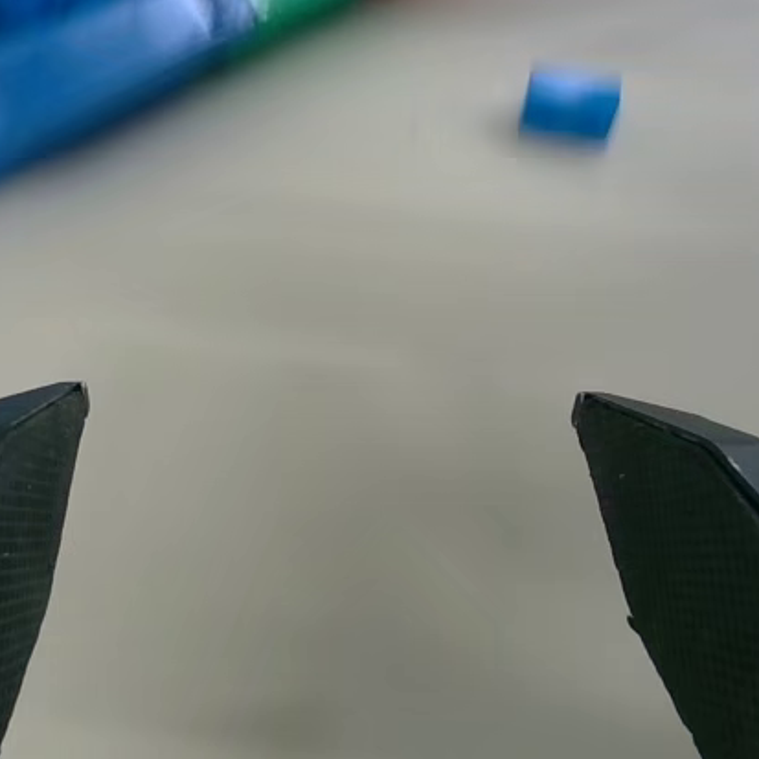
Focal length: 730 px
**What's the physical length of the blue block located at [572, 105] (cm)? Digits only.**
3.1

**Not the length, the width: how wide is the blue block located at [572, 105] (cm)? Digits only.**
2.2

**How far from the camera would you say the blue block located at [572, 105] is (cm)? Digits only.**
25.0

